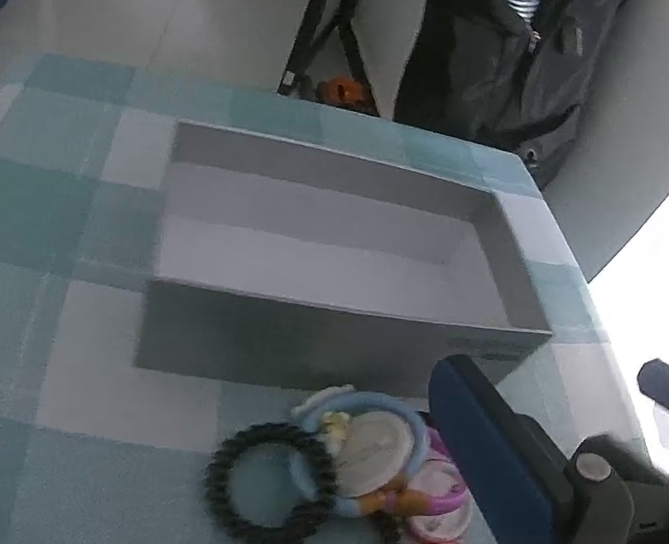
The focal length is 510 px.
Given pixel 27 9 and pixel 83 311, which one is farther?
pixel 27 9

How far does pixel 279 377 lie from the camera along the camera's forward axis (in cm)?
22.1

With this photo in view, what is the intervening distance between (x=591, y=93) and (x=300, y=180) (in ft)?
1.44

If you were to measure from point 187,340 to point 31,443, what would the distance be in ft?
0.25

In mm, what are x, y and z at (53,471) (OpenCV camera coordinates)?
(-100, 79, 161)

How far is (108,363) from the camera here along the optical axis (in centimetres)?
19.9

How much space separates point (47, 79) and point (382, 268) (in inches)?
10.15

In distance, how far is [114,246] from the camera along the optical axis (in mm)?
235

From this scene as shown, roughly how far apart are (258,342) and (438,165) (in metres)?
0.26

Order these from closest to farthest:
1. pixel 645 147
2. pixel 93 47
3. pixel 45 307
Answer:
pixel 45 307 < pixel 645 147 < pixel 93 47

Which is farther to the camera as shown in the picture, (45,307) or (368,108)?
(368,108)

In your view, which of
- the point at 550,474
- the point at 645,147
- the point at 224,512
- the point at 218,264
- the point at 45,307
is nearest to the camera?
the point at 550,474

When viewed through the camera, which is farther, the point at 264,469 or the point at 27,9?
the point at 27,9

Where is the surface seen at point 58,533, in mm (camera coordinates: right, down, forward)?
(-92, 99, 148)

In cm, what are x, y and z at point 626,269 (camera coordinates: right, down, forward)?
(30.9, 0.6, 47.1)

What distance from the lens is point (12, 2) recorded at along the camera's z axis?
1.05 m

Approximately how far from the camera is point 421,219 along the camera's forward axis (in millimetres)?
300

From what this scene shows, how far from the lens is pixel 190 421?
20.0 cm

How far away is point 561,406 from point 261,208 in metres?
0.22

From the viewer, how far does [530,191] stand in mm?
437

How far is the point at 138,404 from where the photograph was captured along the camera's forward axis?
194mm

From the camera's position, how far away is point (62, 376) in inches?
7.30

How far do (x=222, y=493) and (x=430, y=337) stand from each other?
0.10m
